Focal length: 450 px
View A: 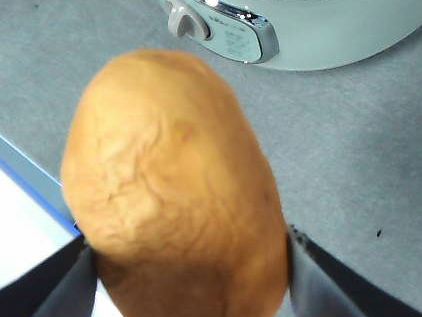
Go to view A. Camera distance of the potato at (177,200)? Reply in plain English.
The potato at (177,200) sits about 10.3 cm away.
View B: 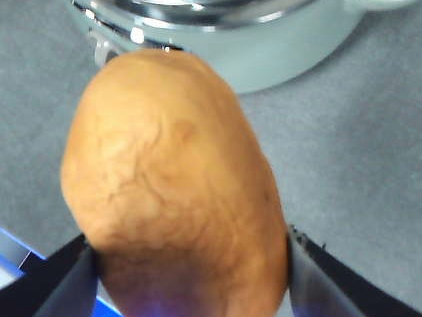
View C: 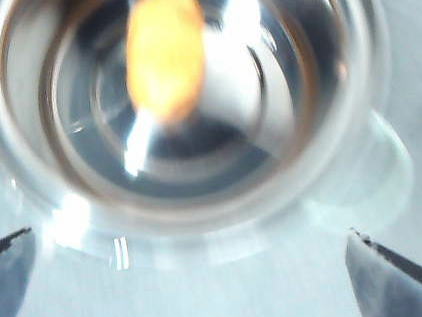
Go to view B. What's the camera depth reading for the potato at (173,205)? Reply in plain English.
10.3 cm, roughly.
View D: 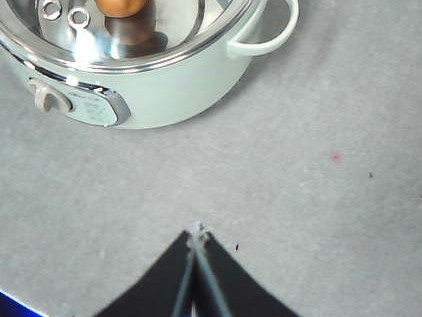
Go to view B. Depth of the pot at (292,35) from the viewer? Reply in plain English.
About 27.3 cm from the camera.
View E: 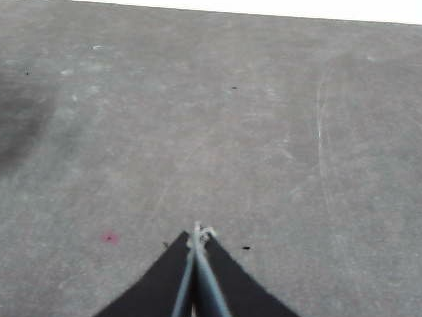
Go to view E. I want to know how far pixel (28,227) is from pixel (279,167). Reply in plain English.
About 19.8 cm.
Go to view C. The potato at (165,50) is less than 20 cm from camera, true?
nope
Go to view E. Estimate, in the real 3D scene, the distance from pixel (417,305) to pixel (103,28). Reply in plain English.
The distance is about 51.7 cm.
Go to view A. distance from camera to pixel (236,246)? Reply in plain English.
I'd estimate 10.8 cm.
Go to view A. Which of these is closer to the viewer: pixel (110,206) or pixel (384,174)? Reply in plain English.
Going with pixel (110,206).
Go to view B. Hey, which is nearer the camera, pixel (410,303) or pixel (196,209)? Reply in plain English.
Pixel (196,209) is closer.
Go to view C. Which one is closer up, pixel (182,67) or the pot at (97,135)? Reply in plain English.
Pixel (182,67), I think.
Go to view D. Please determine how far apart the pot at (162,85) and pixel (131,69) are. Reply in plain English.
I get 3.3 cm.
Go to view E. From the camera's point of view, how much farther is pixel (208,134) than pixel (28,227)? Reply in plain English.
11.5 cm.
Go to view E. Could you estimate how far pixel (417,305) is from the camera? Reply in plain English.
About 26.9 cm from the camera.
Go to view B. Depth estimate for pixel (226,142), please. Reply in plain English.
I'd estimate 10.8 cm.
